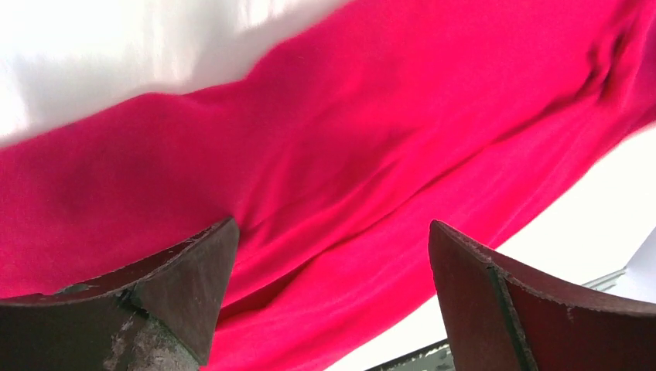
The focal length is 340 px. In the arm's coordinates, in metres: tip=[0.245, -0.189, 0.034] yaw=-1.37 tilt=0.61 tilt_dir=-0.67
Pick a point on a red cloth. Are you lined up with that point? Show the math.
Red cloth: at (435, 110)
Where the gripper would land if it went straight down: (308, 202)
Offset right in the picture ~ 0.075 m
Offset up in the picture ~ 0.039 m
Picture right, in the arm's axes = (cos(yaw), sin(yaw)) = (cos(-1.37), sin(-1.37)) = (0.199, -0.980)
Picture up, in the arm's axes = (-sin(yaw), cos(yaw)) = (0.980, 0.199)
Move = offset right * picture right + offset up * picture up = 0.075 * (0.199, -0.980) + 0.039 * (0.980, 0.199) = (0.053, -0.066) m
Target = tip + move = (0.245, -0.189) + (0.053, -0.066) = (0.298, -0.255) m
Distance to move = sqrt(0.053**2 + (-0.066)**2) = 0.085 m
Lined up (within 0.02 m)? 0.085 >= 0.02, so no
